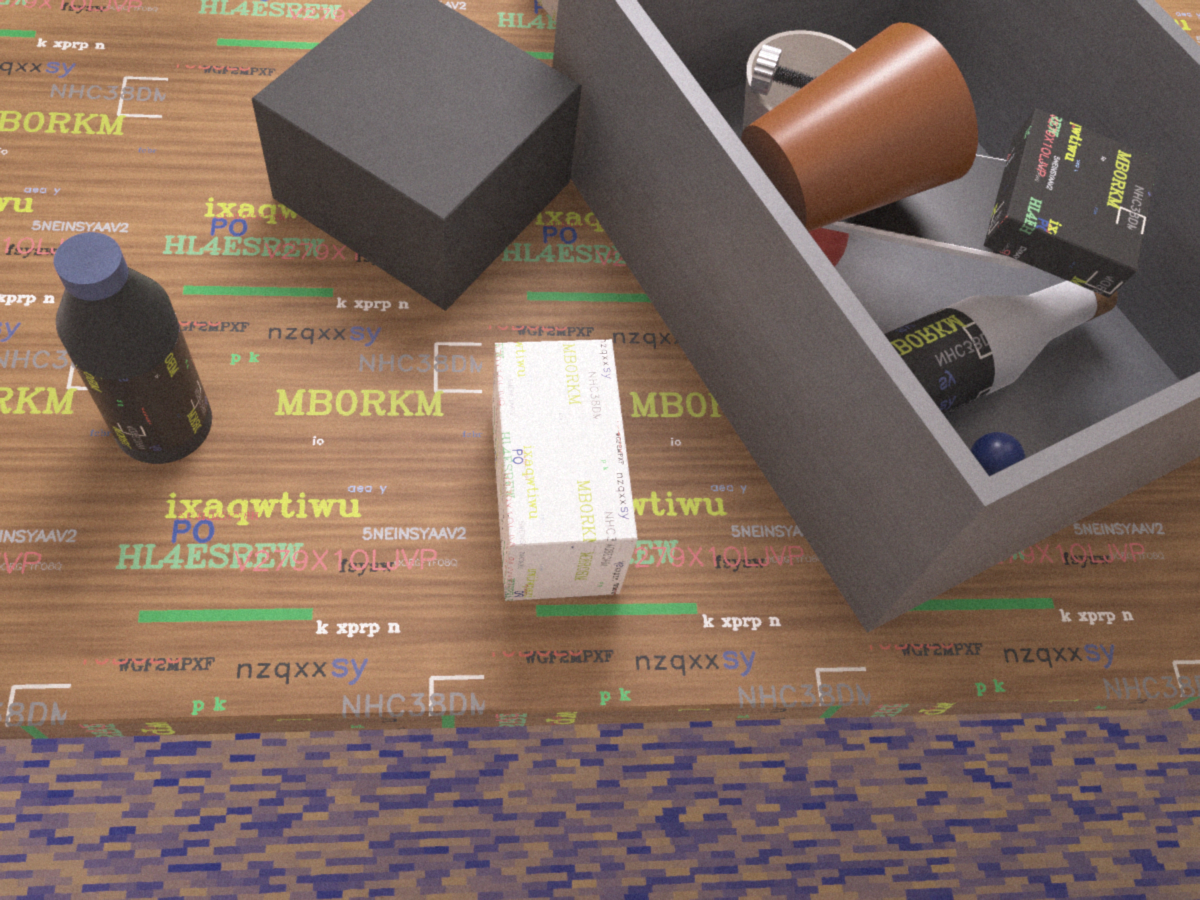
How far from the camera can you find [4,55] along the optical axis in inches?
31.33

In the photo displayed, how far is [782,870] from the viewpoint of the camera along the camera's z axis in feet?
4.660

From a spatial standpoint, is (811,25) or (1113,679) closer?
(1113,679)

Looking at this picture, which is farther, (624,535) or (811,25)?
(811,25)

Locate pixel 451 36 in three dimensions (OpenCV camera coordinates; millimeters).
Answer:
(-92, -257, 723)

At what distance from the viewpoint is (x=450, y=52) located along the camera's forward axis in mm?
717

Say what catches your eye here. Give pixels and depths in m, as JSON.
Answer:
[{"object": "box", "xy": [561, 470], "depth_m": 0.604}]

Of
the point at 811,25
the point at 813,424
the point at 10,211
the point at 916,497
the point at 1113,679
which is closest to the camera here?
the point at 916,497

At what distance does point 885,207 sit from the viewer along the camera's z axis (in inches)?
27.06

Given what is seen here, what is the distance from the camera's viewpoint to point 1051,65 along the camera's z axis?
0.762 meters

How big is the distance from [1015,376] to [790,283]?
0.669 feet

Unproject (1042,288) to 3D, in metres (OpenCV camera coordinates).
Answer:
(0.301, -0.110, 0.792)

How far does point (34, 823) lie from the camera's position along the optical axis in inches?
53.39

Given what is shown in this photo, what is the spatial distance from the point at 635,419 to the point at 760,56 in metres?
0.236

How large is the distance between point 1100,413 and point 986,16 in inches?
11.12

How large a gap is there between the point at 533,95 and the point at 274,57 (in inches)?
8.99

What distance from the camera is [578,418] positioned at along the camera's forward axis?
2.032ft

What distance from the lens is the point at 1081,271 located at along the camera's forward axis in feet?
2.106
